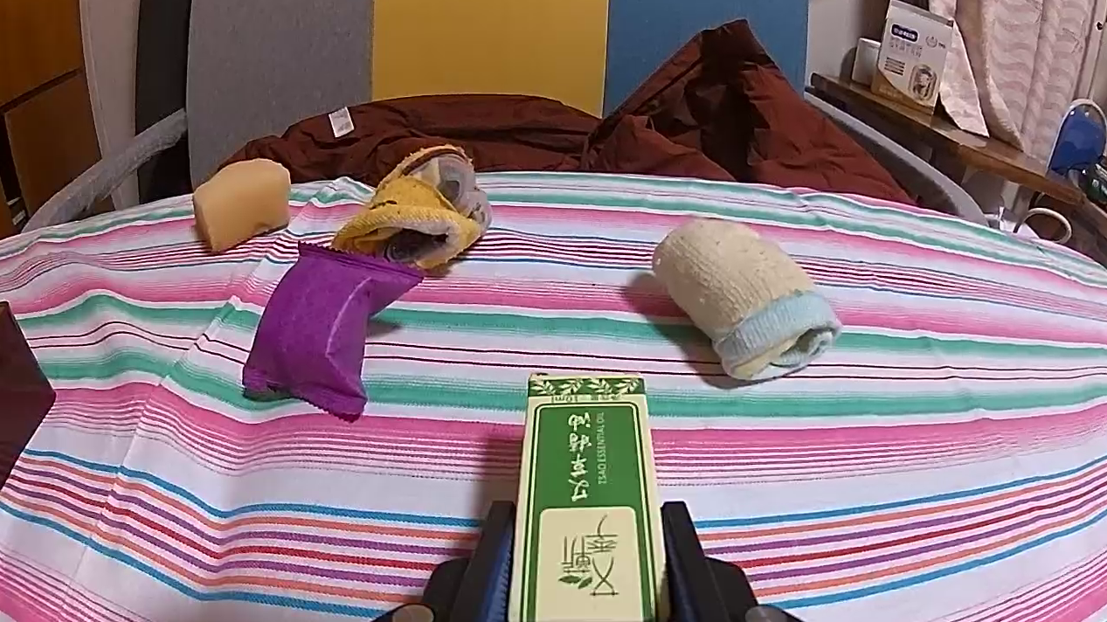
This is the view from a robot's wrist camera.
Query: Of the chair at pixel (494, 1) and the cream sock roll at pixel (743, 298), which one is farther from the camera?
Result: It would be the chair.
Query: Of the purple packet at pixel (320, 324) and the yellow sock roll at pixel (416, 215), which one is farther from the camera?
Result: It would be the yellow sock roll.
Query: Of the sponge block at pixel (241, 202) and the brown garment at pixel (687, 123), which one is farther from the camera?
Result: It would be the brown garment.
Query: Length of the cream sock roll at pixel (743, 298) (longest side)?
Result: It measures roughly 7.7cm.
